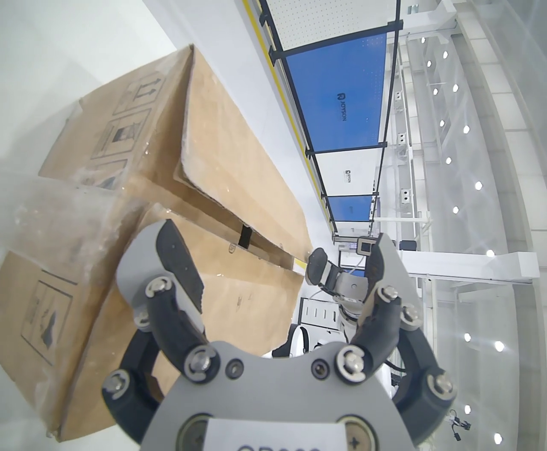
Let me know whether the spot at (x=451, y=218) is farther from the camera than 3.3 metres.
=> Yes
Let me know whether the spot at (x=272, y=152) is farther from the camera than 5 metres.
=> No
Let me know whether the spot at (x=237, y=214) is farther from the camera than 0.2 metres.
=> No
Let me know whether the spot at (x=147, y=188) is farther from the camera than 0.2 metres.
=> No
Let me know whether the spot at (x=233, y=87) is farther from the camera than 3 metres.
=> No
